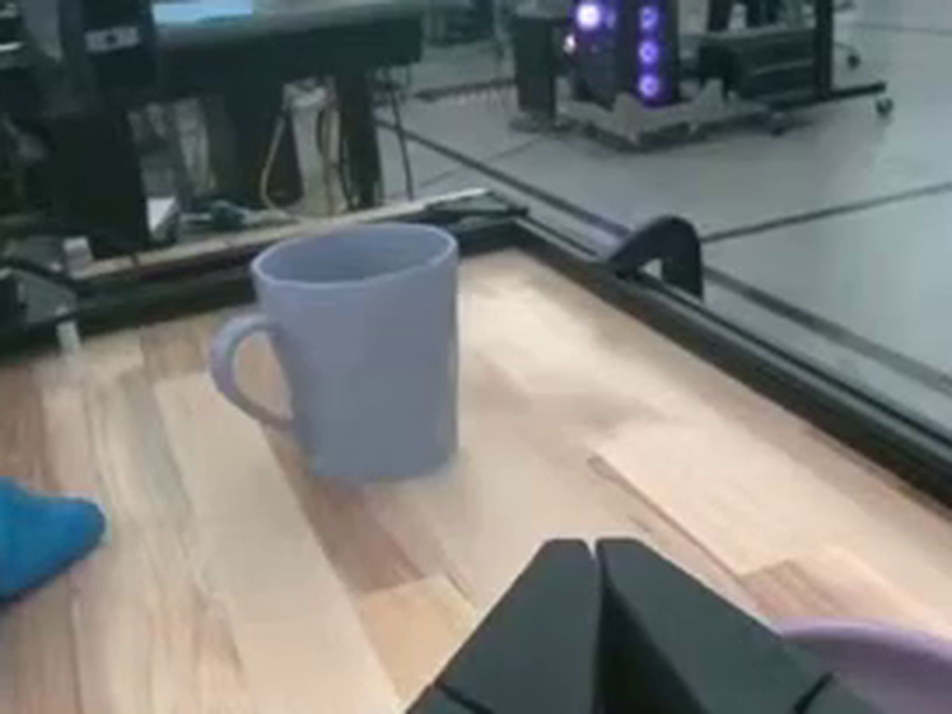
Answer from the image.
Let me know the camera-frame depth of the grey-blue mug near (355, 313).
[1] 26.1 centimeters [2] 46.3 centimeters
2

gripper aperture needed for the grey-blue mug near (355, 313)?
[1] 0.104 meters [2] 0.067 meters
1

